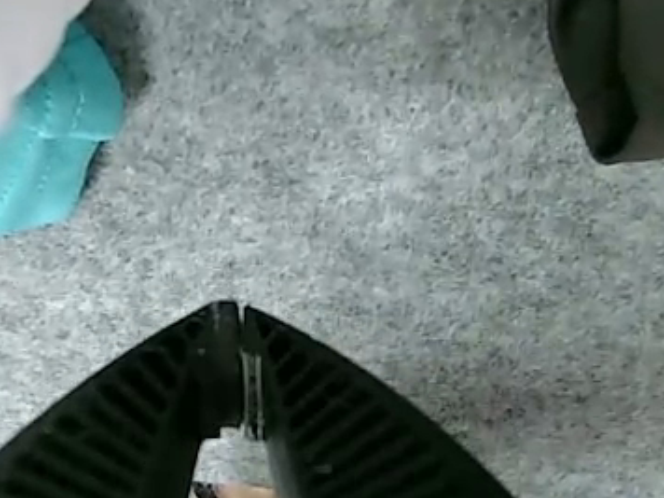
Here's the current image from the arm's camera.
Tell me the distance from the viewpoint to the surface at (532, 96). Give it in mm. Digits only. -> 159
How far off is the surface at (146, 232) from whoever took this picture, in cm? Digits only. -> 17.4
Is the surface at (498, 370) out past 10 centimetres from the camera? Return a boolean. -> true
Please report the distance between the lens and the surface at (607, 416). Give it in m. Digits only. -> 0.219
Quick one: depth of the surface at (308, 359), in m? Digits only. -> 0.116
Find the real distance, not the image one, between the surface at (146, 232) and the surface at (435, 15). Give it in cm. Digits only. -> 7.3
